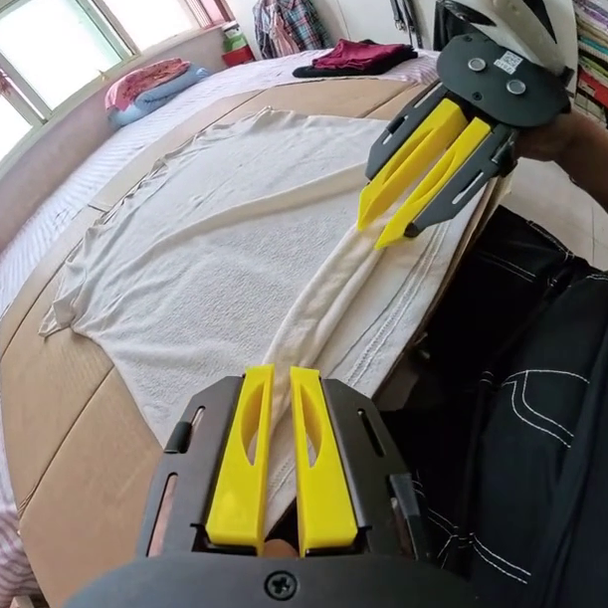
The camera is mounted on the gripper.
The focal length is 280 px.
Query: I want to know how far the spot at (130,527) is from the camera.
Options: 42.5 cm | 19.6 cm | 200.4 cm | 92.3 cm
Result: 19.6 cm
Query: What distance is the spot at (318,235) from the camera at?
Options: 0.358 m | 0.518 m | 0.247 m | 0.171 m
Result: 0.358 m
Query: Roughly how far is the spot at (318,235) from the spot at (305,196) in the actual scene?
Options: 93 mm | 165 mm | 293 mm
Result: 93 mm
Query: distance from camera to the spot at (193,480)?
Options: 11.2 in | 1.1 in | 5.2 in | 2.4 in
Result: 2.4 in
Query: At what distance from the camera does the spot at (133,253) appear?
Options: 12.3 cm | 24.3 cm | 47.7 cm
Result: 47.7 cm
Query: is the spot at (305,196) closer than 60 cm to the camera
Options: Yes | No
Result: Yes
